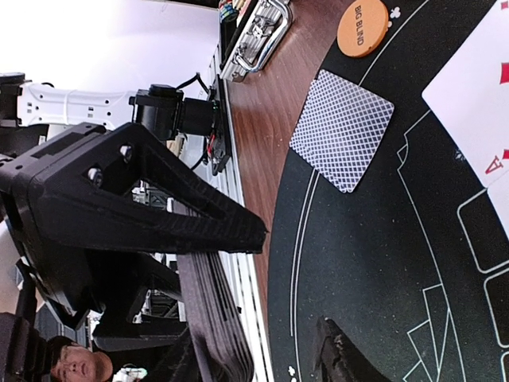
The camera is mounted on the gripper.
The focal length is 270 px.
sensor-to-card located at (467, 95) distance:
9.5 cm.
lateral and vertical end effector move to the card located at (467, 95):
9.6 cm to the right, 8.9 cm up.
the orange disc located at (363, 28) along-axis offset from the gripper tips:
12.2 cm.
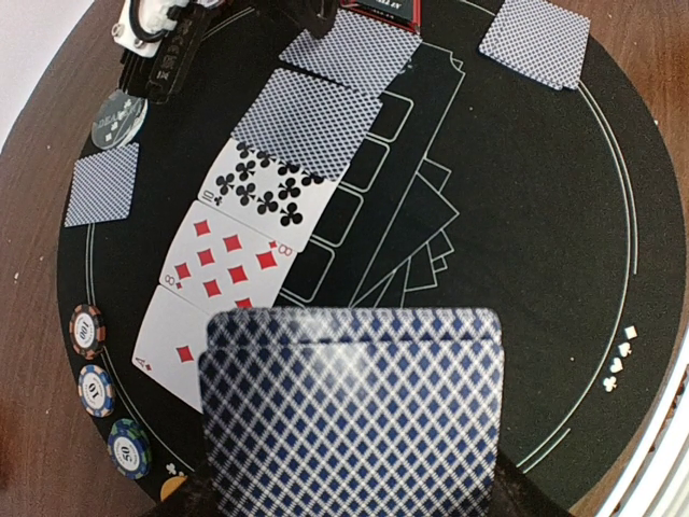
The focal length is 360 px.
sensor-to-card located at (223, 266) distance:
21.4 cm.
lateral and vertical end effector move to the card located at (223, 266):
8.3 cm to the left, 0.0 cm up.
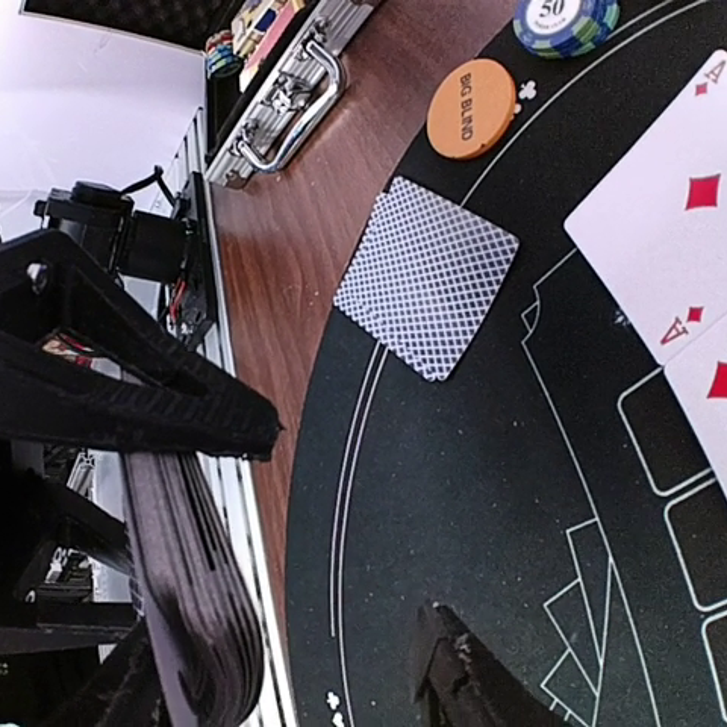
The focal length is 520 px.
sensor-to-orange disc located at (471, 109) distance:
19.0 cm.
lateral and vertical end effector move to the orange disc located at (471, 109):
7.5 cm to the right, 10.7 cm up.
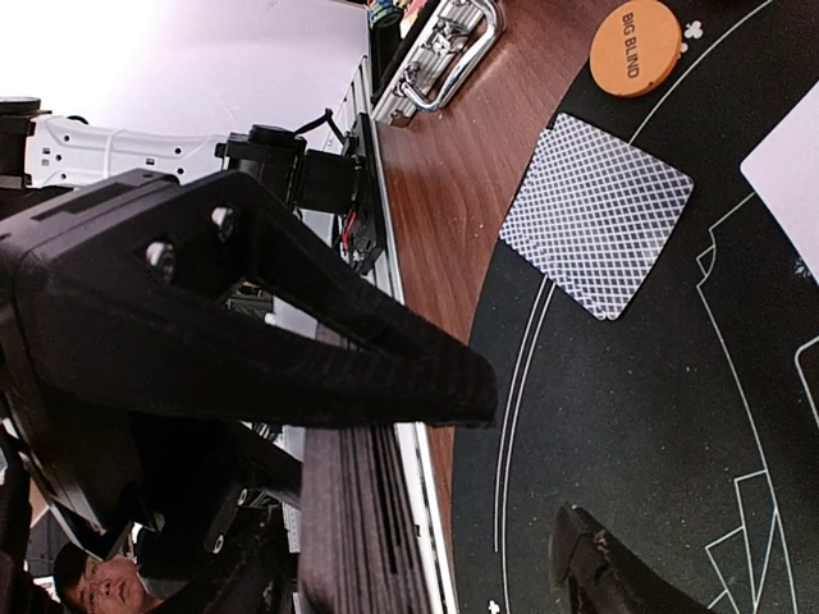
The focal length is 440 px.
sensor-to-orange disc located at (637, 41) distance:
14.2 cm.
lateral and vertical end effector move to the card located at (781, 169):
11.1 cm to the right, 8.6 cm up.
